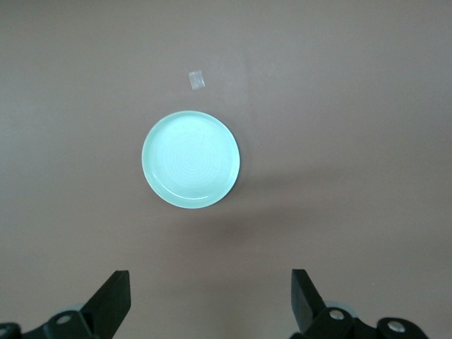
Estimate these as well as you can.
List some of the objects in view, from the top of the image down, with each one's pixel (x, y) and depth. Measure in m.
clear tape piece: [195, 78], 0.495 m
light turquoise plate: [191, 159], 0.521 m

